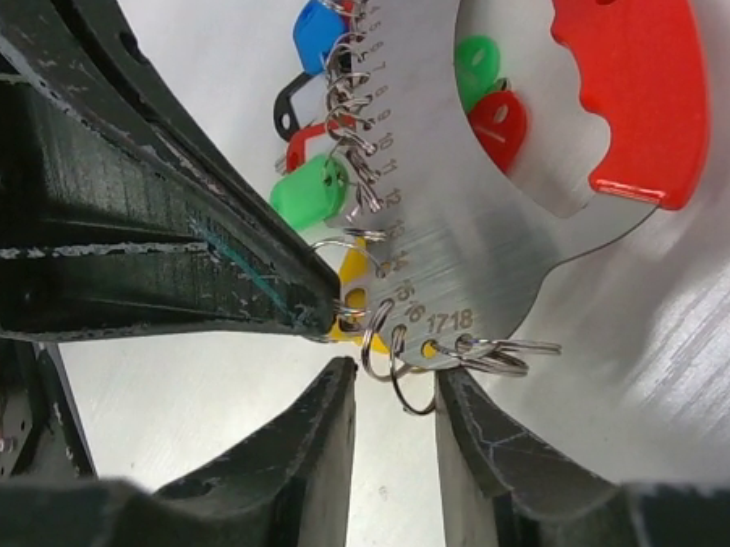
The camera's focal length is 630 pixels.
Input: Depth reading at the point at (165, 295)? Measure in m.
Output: Approx. 0.160 metres.
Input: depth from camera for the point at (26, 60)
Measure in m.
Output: Approx. 0.122 metres.
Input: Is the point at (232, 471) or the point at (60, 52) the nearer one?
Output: The point at (232, 471).
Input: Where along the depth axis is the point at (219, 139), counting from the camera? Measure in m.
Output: Approx. 0.292 metres.
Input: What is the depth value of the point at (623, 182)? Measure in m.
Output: Approx. 0.123 metres.
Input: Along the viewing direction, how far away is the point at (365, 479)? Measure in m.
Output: Approx. 0.192 metres.
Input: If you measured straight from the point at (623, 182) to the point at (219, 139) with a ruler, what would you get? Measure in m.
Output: Approx. 0.210 metres.
